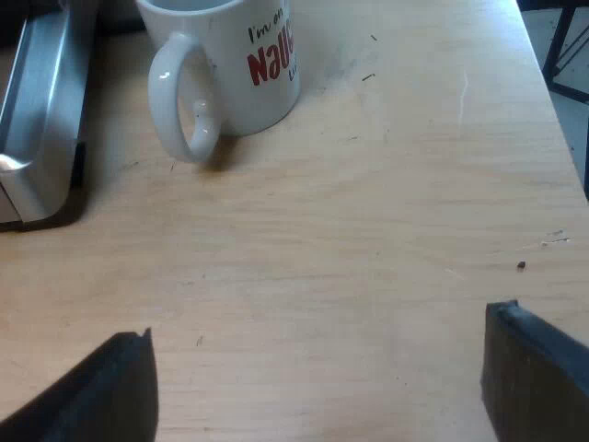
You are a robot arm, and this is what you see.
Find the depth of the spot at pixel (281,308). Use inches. roughly 11.6 inches
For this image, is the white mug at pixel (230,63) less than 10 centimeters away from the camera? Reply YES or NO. NO
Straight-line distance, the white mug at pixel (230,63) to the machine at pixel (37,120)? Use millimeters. roughly 112 millimeters
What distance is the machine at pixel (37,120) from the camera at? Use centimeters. roughly 31.3 centimeters
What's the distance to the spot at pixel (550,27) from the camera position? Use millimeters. roughly 1400 millimeters
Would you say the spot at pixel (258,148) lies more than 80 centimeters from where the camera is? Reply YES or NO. NO
